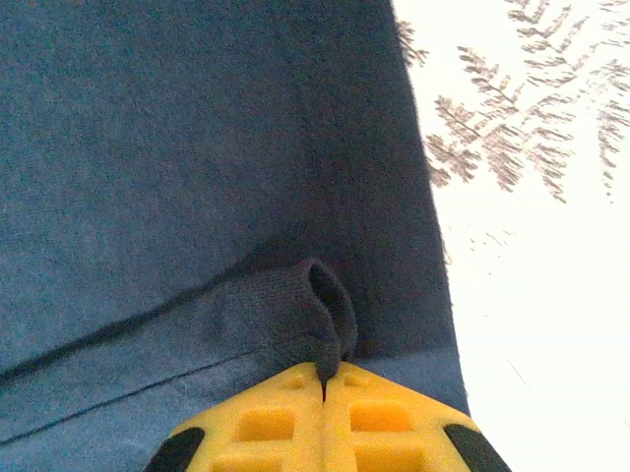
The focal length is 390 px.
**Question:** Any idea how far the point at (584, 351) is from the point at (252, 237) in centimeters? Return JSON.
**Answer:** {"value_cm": 10}

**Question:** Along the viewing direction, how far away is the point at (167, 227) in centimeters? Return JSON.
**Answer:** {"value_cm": 9}

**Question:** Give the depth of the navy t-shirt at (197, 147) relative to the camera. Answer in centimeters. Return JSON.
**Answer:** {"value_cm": 9}

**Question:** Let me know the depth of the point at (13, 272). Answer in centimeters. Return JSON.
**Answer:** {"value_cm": 9}

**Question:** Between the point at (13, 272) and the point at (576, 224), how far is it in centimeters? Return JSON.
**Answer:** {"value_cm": 14}

